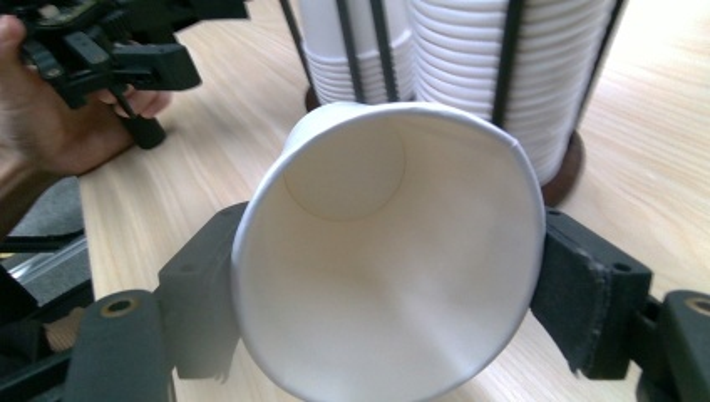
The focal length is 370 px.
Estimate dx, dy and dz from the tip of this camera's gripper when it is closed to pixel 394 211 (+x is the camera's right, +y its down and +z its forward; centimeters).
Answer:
(0.7, -0.2, 3.4)

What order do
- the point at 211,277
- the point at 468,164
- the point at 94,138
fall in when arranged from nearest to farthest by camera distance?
the point at 211,277 < the point at 468,164 < the point at 94,138

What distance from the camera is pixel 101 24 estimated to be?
23.1 centimetres

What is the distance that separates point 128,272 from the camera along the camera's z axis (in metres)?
0.216

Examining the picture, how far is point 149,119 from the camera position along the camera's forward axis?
0.291m

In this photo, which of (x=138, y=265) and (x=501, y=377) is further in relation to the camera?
(x=138, y=265)

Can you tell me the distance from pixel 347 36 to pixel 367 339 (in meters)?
0.166

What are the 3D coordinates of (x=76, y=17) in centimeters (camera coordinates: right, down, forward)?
(-16.7, -11.0, 21.8)

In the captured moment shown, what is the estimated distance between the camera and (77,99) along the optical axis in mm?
193

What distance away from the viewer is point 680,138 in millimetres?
202

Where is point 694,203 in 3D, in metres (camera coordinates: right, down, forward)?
(0.164, 0.001, 0.175)

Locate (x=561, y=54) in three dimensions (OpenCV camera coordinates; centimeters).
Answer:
(7.4, -5.2, 12.9)

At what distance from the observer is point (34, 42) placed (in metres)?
0.207

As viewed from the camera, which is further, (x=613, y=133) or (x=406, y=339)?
(x=613, y=133)

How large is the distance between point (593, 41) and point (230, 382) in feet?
0.666

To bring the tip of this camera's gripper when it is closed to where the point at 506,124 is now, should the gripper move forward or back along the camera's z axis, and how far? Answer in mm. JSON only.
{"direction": "forward", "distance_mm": 32}

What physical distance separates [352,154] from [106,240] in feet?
0.634

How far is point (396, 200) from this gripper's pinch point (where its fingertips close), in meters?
0.039

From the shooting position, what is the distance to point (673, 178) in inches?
7.33

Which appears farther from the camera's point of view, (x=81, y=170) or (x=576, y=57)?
(x=81, y=170)

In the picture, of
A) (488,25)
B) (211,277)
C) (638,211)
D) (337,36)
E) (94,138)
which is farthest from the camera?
(94,138)

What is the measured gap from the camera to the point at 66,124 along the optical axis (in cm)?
26.5

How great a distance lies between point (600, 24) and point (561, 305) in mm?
109

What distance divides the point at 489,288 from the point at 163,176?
0.257 meters

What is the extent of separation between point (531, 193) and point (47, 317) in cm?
48.2

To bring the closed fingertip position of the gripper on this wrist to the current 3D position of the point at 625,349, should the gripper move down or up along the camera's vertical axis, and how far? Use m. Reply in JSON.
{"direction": "down", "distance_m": 0.022}

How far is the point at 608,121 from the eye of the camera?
0.221 m
